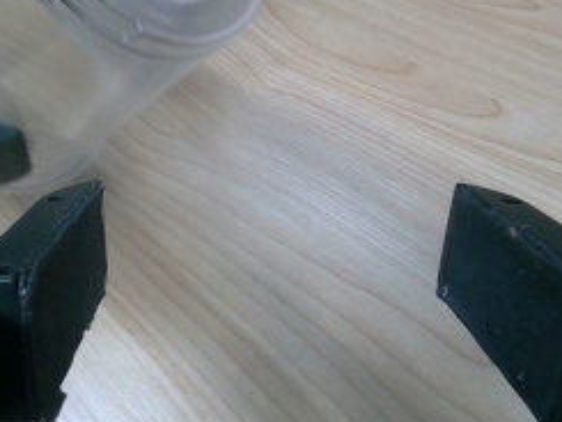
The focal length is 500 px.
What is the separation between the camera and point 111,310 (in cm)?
19.2

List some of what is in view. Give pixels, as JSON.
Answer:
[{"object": "cup", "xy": [83, 30]}]

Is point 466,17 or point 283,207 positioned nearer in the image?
point 283,207

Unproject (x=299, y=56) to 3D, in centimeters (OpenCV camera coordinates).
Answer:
(0.8, -7.7, 24.6)

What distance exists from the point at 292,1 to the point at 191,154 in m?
0.108

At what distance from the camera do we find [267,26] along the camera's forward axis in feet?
0.849

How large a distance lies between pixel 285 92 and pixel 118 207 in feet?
0.309

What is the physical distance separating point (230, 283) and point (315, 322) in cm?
3.5

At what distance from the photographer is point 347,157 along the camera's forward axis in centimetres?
21.4

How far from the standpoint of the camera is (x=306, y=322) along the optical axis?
0.598 ft

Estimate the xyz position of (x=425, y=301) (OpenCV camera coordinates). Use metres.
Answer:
(0.050, 0.031, 0.182)

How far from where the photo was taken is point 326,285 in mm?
188

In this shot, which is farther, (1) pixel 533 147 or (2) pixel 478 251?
(1) pixel 533 147

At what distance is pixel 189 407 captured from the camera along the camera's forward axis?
17.2 centimetres

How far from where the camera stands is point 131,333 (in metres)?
0.186

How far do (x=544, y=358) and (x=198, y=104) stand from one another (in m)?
0.192

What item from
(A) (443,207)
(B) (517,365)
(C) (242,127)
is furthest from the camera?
(C) (242,127)

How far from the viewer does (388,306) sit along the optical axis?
0.597ft
